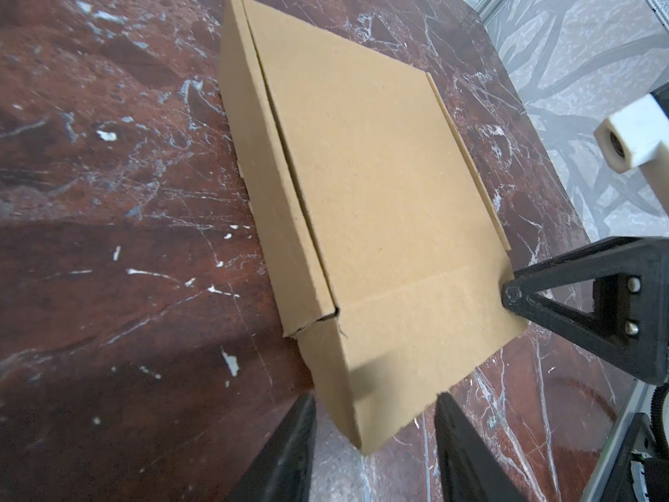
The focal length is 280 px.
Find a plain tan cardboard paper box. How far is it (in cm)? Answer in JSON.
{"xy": [384, 244], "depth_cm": 13.7}
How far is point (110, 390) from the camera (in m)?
0.101
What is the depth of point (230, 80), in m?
0.148
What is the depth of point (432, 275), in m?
0.149
